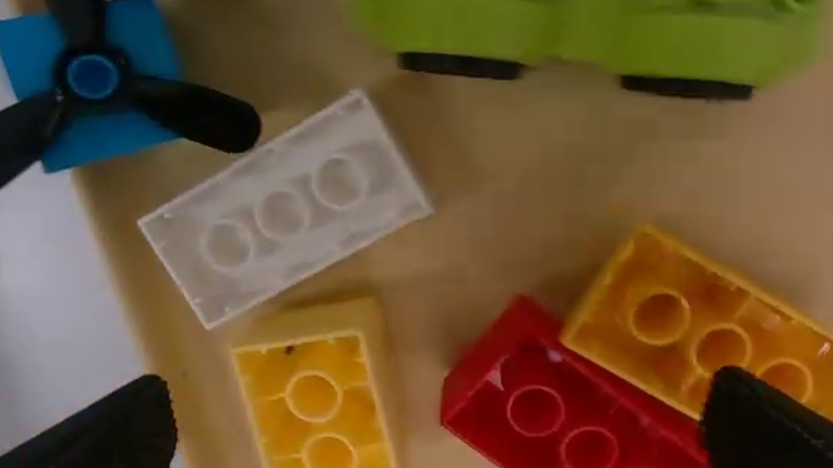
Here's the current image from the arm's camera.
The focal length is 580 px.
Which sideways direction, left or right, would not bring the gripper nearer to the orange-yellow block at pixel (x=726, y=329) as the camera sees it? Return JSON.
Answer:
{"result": "left"}
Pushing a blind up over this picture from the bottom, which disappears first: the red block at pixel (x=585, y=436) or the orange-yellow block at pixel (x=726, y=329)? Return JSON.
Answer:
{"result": "the red block"}
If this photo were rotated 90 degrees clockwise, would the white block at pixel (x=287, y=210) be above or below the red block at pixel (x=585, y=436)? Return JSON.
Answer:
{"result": "above"}
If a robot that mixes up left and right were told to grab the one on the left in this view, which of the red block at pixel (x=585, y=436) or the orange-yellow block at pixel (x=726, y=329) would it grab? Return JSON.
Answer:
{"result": "the orange-yellow block"}
